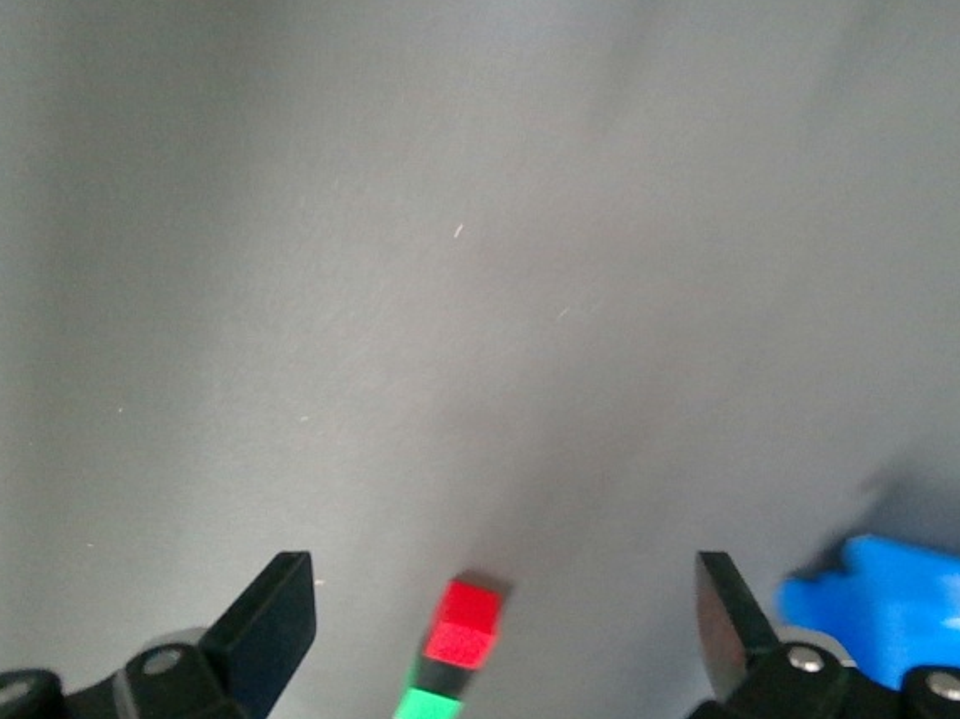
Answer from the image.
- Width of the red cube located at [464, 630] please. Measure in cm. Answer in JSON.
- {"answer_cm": 4.0}
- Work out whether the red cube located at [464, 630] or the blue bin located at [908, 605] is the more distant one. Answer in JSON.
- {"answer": "red cube"}
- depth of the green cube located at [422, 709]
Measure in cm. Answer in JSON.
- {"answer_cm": 42.6}
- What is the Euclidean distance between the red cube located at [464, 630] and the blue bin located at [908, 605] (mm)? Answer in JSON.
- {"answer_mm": 243}
